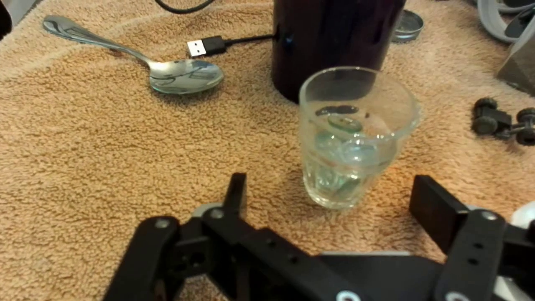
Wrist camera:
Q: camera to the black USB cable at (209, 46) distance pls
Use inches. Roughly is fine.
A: 10
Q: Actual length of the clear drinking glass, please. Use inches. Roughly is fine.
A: 3
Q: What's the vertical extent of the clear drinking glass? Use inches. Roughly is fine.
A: 2
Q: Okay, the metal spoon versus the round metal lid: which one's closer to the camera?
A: metal spoon
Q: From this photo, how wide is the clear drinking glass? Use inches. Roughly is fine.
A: 2
